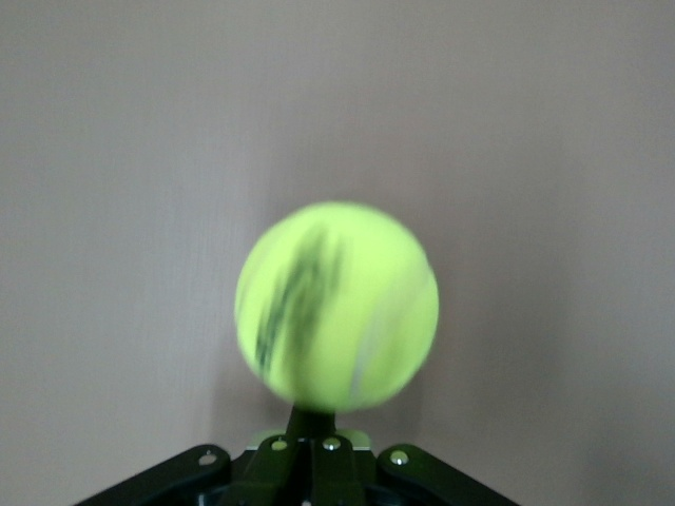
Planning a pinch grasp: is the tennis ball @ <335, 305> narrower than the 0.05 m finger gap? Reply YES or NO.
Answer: NO
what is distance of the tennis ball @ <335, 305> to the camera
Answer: 0.132 m
